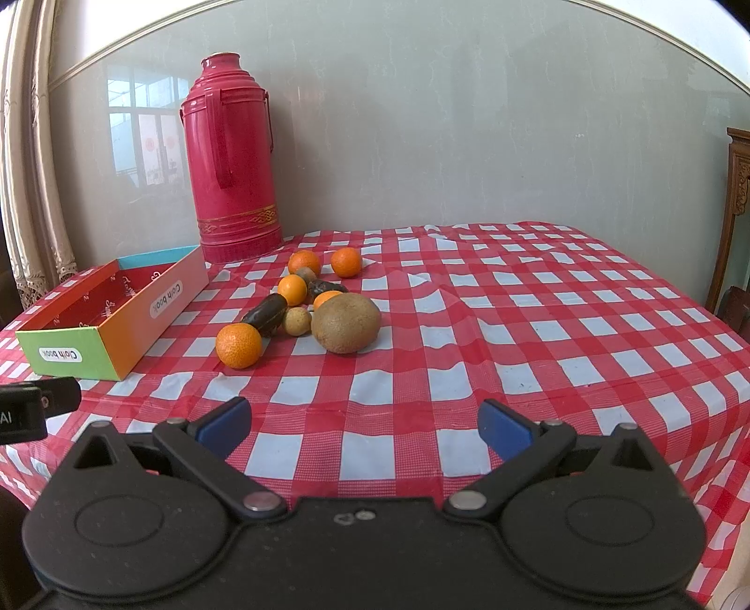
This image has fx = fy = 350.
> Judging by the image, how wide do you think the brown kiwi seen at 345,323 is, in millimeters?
approx. 57 millimeters
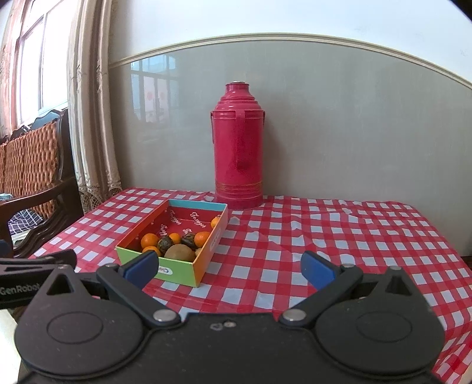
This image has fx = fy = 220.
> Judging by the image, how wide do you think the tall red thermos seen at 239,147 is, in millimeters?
approx. 138 millimeters
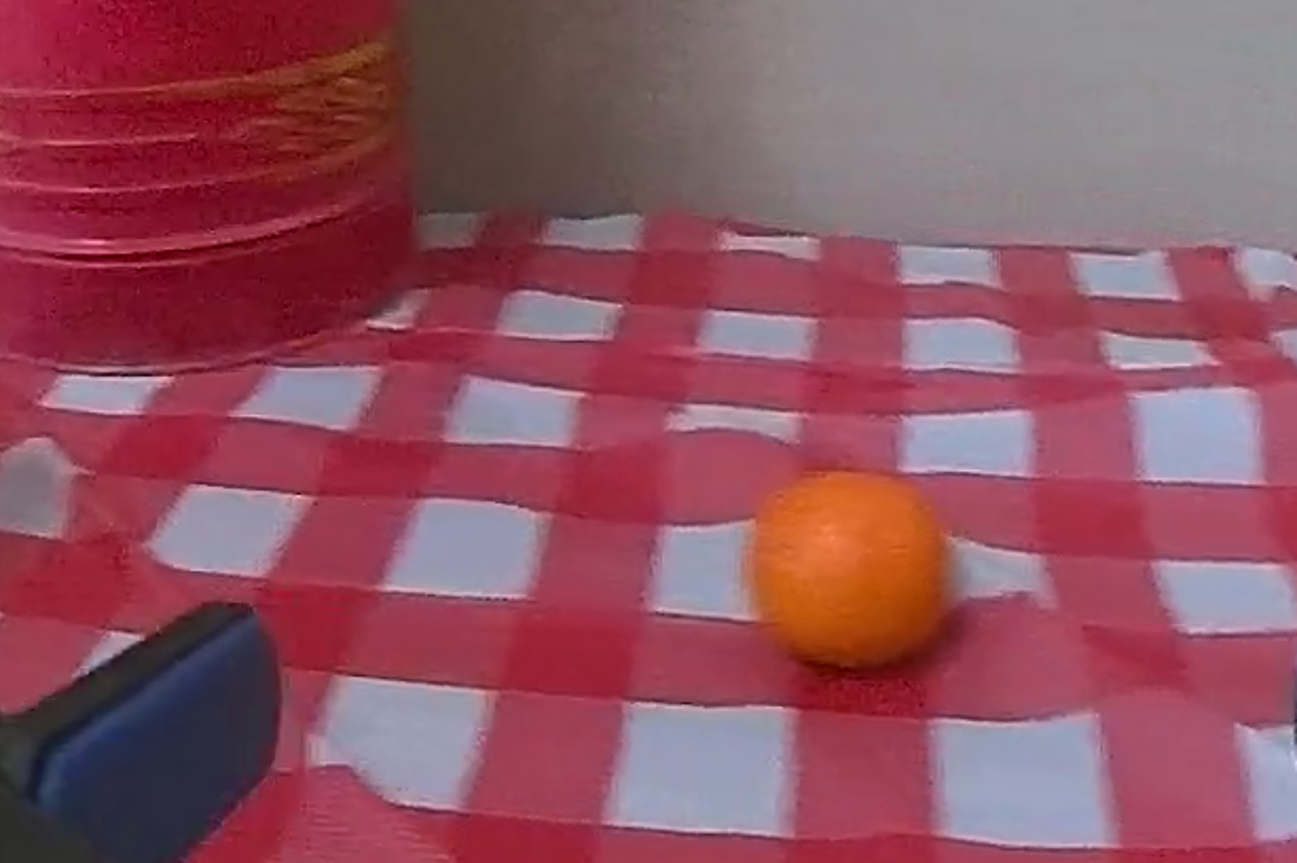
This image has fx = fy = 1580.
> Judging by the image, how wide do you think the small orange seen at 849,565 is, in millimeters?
approx. 39 millimeters
